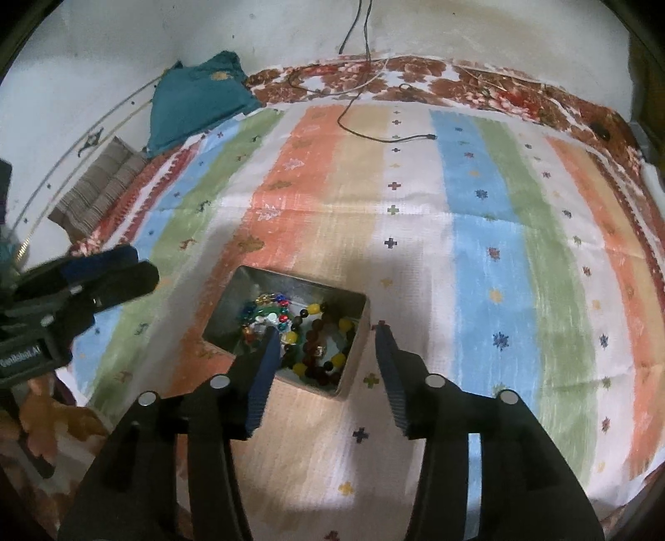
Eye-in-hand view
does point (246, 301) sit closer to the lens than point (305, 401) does Nope
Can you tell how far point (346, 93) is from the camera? 24.1 inches
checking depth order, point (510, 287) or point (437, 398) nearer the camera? Point (437, 398)
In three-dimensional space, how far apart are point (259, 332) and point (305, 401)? 3.7 inches
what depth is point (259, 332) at 10.8 inches
